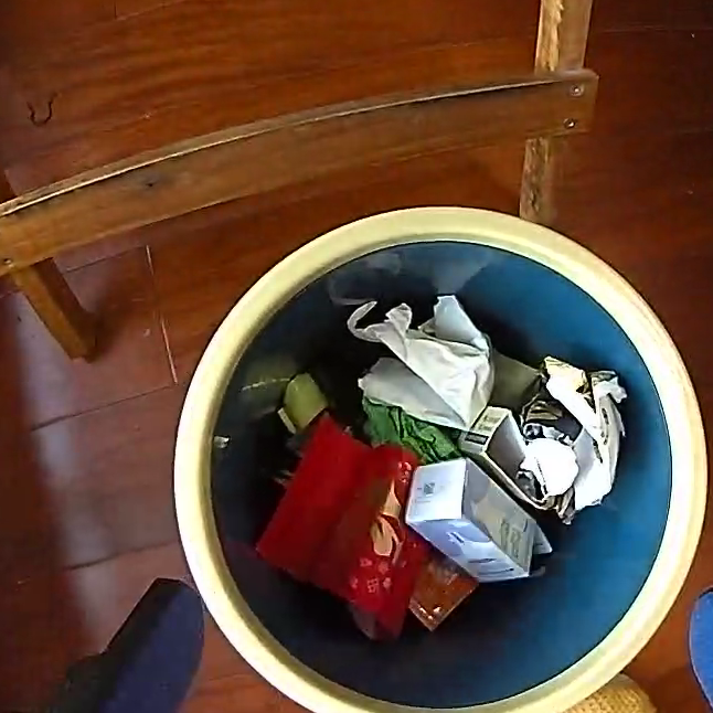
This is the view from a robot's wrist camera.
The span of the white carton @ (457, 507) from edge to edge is 1.9 inches.
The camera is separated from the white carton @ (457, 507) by 13.4 inches.
